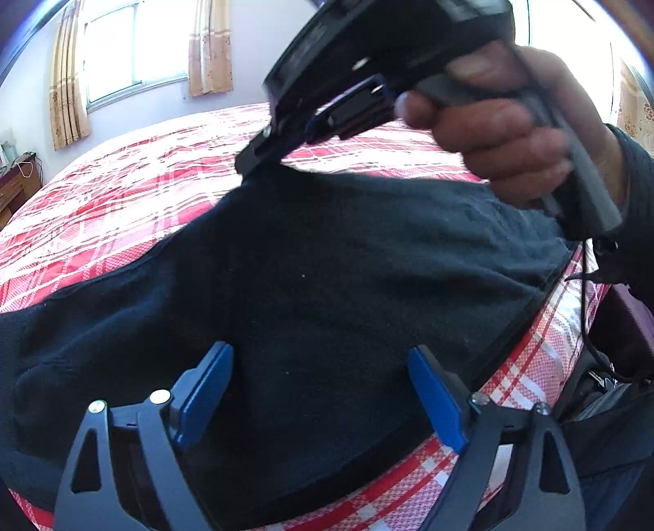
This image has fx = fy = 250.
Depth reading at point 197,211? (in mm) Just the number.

200

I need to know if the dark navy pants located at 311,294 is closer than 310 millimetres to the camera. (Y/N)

Y

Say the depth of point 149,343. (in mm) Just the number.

97

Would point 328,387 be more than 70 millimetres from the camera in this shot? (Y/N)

Y

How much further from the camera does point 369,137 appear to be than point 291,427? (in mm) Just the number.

364

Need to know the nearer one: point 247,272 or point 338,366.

point 338,366

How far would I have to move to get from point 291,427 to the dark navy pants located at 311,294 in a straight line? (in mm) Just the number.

68

